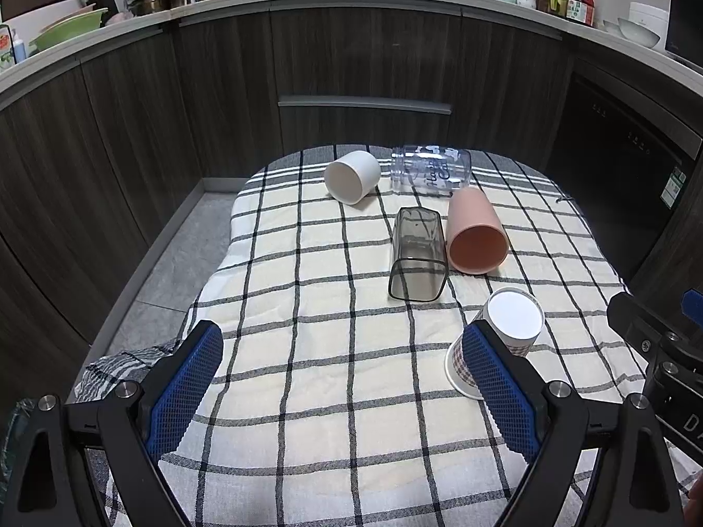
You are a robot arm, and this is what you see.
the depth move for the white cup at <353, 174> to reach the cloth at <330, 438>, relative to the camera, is closer
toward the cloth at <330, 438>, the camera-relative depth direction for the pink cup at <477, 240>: closer
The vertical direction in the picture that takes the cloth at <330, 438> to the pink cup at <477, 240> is up.
